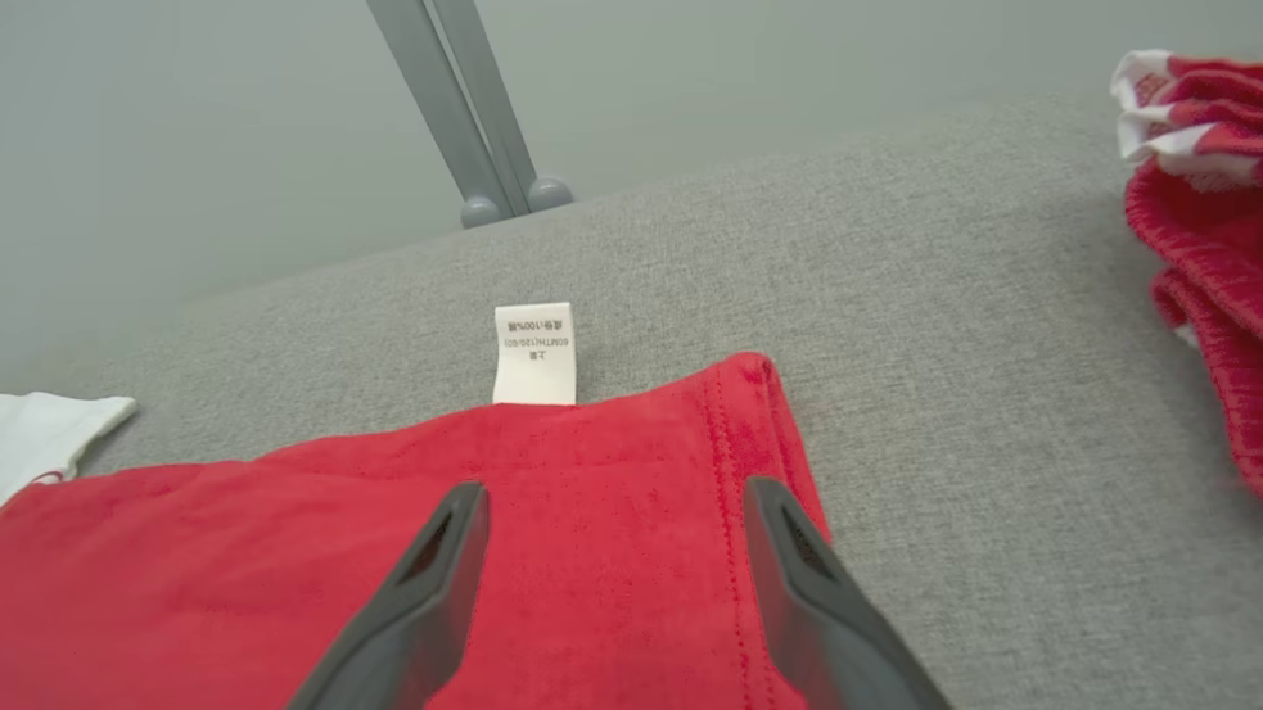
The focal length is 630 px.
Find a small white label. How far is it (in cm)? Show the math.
Pixel: (533, 351)
Opposite edges: (533, 304), (533, 403)
Size in the image = 403 − 304 = 99 px
True size ≈ 3.0 cm
Distance from the camera = focal length × true size ÷ size in the image = 630 × 3.0 ÷ 99 = 19.1 cm
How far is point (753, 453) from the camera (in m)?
0.16
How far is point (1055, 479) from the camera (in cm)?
14.5
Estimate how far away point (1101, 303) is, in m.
0.17
